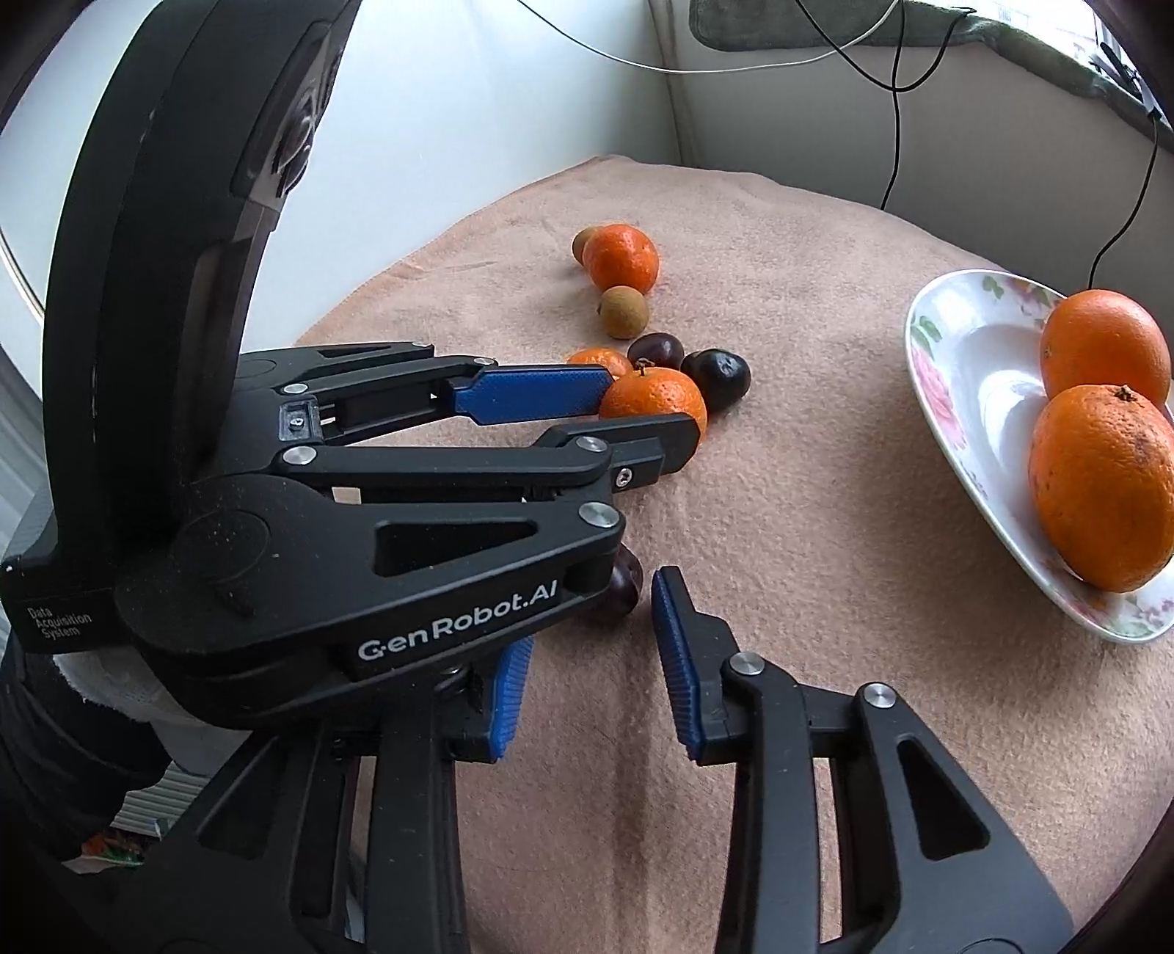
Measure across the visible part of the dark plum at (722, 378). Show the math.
Physical span ~ 2.3 cm
Opposite edges: (703, 350), (737, 401)
Span in pixels = sqrt((737 - 703)**2 + (401 - 350)**2) = 61 px
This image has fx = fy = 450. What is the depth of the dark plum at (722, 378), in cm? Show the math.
Distance from the camera = focal length * physical span / span in pixels = 450 * 2.3 / 61 = 17.0 cm
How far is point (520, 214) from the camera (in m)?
0.332
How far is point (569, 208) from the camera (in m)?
0.320
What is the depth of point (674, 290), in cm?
22.4
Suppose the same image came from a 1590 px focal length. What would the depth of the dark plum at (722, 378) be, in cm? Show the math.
Distance from the camera = focal length * physical span / span in pixels = 1590 * 2.3 / 61 = 60.0 cm
